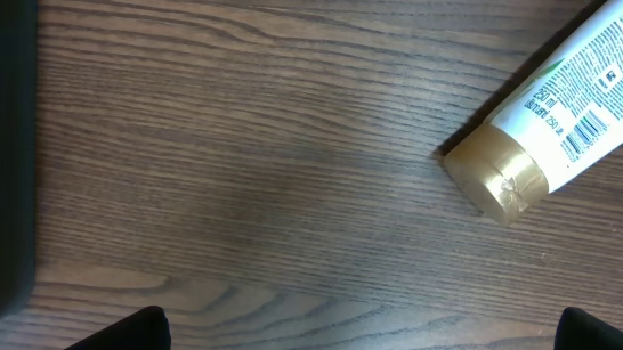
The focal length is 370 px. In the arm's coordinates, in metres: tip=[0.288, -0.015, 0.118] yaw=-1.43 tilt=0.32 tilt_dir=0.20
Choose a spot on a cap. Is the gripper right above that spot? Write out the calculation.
Cap: pixel (495, 172)
Spot straight below the gripper: (359, 224)
Gap right in the picture: about 0.063 m
Gap up in the picture: about 0.034 m
Picture right, in the arm's axes = (cos(yaw), sin(yaw)) = (cos(-1.43), sin(-1.43)) = (0.140, -0.990)
Picture up, in the arm's axes = (-sin(yaw), cos(yaw)) = (0.990, 0.140)
Move = gap right * picture right + gap up * picture up = 0.063 * (0.140, -0.990) + 0.034 * (0.990, 0.140) = (0.042, -0.058) m
New position = tip + move = (0.288, -0.015) + (0.042, -0.058) = (0.330, -0.073) m
Length of the move = sqrt(0.042^2 + (-0.058)^2) = 0.072 m
Lined up (within 0.02 m)? 0.072 >= 0.02, so no
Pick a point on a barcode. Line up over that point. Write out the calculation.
Barcode: pixel (591, 128)
Spot straight below the gripper: (359, 224)
Gap right in the picture: about 0.108 m
Gap up in the picture: about 0.055 m
Picture right, in the arm's axes = (cos(yaw), sin(yaw)) = (cos(-1.43), sin(-1.43)) = (0.140, -0.990)
Picture up, in the arm's axes = (-sin(yaw), cos(yaw)) = (0.990, 0.140)
Move = gap right * picture right + gap up * picture up = 0.108 * (0.140, -0.990) + 0.055 * (0.990, 0.140) = (0.070, -0.099) m
New position = tip + move = (0.288, -0.015) + (0.070, -0.099) = (0.358, -0.114) m
Length of the move = sqrt(0.070^2 + (-0.099)^2) = 0.121 m
Already lined up (within 0.02 m)? 0.121 >= 0.02, so no
